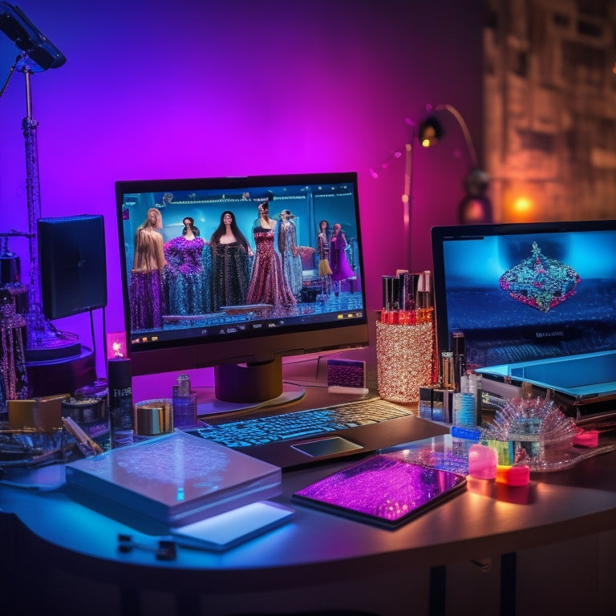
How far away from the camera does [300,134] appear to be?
2.08 meters

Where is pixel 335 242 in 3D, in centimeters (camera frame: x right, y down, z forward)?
(6, -14, 180)

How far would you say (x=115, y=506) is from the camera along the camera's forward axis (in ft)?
3.76

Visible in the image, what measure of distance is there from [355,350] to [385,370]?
0.50 metres

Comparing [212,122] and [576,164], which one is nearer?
[212,122]

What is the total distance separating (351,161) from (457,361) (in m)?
0.75

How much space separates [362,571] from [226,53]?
1.34 m

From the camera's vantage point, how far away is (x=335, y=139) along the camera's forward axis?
7.04 feet

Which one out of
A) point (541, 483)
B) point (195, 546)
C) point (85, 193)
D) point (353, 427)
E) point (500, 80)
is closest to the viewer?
point (195, 546)

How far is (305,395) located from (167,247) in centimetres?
45

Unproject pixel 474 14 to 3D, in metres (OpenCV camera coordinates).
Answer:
(0.47, -0.82, 2.34)

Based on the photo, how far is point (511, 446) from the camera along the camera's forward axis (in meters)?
1.30

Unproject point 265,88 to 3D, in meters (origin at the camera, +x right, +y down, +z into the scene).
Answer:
(-0.10, -0.53, 2.02)

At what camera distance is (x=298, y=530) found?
1085 millimetres

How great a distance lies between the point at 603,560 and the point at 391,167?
1146 millimetres

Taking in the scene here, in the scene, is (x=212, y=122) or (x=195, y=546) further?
(x=212, y=122)

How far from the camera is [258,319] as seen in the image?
1722 millimetres

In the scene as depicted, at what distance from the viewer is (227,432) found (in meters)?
1.47

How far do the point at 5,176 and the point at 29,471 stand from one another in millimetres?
670

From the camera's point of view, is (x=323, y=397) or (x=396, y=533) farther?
(x=323, y=397)

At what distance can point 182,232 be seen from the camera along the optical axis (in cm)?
164

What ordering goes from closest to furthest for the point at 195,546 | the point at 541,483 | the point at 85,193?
the point at 195,546 → the point at 541,483 → the point at 85,193

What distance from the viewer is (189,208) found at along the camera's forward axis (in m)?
1.64
